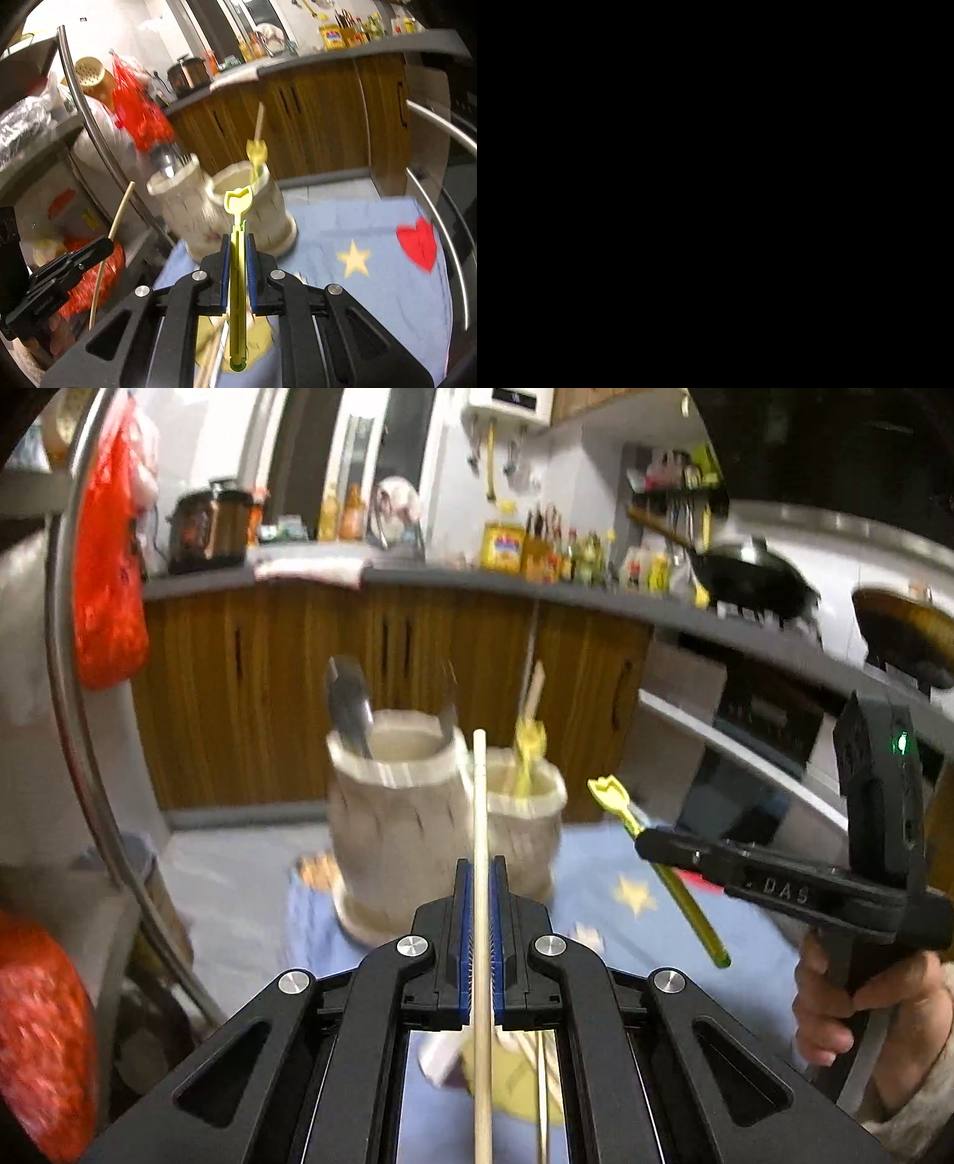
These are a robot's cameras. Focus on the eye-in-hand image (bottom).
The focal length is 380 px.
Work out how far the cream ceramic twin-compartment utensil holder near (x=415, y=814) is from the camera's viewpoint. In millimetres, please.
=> ~210 millimetres
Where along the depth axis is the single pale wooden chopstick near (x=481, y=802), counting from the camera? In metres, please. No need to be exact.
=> ~0.14 metres
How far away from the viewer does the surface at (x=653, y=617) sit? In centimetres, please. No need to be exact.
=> ~61 centimetres
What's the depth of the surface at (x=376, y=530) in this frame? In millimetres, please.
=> ~1207 millimetres
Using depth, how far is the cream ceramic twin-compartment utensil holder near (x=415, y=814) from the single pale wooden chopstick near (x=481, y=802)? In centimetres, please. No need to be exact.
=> ~8 centimetres
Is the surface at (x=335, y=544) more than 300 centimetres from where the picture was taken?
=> No
